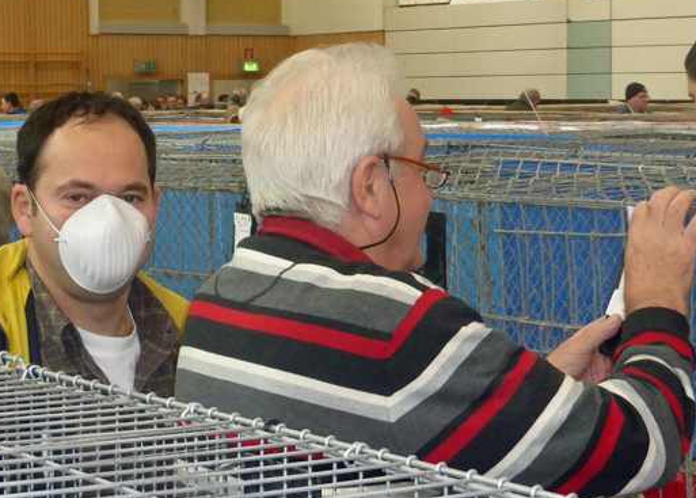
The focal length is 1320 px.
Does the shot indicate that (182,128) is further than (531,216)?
Yes

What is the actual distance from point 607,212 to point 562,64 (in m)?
17.8

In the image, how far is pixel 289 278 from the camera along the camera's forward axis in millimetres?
1813

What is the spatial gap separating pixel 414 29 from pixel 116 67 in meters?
5.83

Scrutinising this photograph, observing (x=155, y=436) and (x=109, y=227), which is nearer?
(x=155, y=436)

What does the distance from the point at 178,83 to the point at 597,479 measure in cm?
2493

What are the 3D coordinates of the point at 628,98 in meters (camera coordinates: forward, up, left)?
(14.77, 1.64, -3.07)

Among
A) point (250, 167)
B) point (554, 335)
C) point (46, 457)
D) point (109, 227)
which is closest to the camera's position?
point (46, 457)

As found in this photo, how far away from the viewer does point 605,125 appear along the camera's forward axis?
8029 mm

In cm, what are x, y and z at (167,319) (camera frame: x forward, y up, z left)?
(265, -14, 36)

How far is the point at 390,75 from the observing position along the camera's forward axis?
2024 millimetres

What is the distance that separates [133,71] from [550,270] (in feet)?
72.7

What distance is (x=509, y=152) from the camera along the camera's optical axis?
16.9 ft

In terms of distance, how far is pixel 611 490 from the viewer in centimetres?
167

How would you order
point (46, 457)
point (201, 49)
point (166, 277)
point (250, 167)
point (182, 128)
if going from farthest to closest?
point (201, 49)
point (182, 128)
point (166, 277)
point (250, 167)
point (46, 457)

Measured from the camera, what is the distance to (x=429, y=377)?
163cm

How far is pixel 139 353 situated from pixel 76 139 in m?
0.44

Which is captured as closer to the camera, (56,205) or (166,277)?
(56,205)

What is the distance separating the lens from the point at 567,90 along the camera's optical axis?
866 inches

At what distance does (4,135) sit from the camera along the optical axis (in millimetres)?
7078

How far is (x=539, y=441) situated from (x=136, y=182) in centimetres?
125

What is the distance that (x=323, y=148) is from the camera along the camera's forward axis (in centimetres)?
193

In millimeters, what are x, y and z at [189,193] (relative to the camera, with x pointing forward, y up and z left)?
(5625, 237, 676)
